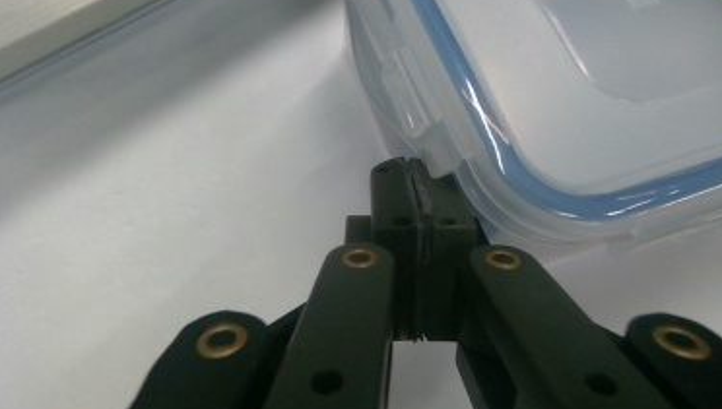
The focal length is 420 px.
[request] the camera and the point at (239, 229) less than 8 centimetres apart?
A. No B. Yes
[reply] A
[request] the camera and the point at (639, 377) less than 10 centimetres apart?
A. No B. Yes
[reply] B
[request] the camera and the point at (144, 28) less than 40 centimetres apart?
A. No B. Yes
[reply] B
